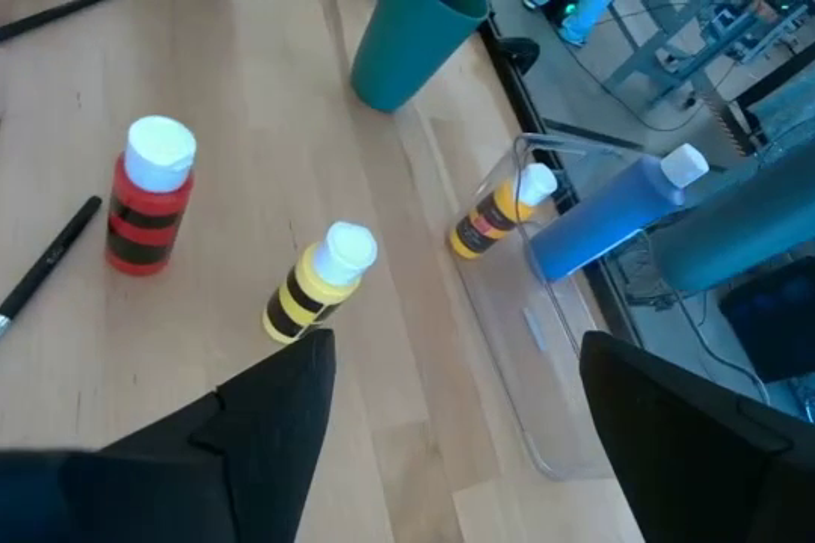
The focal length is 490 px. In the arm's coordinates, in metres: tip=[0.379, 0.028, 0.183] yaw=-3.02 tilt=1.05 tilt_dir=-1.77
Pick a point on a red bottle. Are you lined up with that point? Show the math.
Red bottle: at (153, 168)
Going straight down, the gripper lands at: (247, 493)
Error right in the picture: about -0.085 m
Error up in the picture: about 0.106 m
Picture right, in the arm's axes = (cos(yaw), sin(yaw)) = (cos(-3.02), sin(-3.02)) = (-0.993, -0.121)
Picture up, in the arm's axes = (-sin(yaw), cos(yaw)) = (0.121, -0.993)
Move = error right * picture right + error up * picture up = -0.085 * (-0.993, -0.121) + 0.106 * (0.121, -0.993) = (0.097, -0.095) m
Goal = tip + move = (0.379, 0.028) + (0.097, -0.095) = (0.476, -0.067) m
Length of the move = sqrt(0.097^2 + (-0.095)^2) = 0.136 m
Lined up (within 0.02 m)? 0.136 >= 0.02, so no
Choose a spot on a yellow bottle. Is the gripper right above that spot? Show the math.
Yellow bottle: at (337, 258)
Going straight down, the gripper lands at: (247, 493)
Error right in the picture: about 0.002 m
Error up in the picture: about 0.090 m
Picture right, in the arm's axes = (cos(yaw), sin(yaw)) = (cos(-3.02), sin(-3.02)) = (-0.993, -0.121)
Picture up, in the arm's axes = (-sin(yaw), cos(yaw)) = (0.121, -0.993)
Move = error right * picture right + error up * picture up = 0.002 * (-0.993, -0.121) + 0.090 * (0.121, -0.993) = (0.009, -0.090) m
Goal = tip + move = (0.379, 0.028) + (0.009, -0.090) = (0.388, -0.062) m
Length of the move = sqrt(0.009^2 + (-0.090)^2) = 0.090 m
Lined up (within 0.02 m)? 0.090 >= 0.02, so no
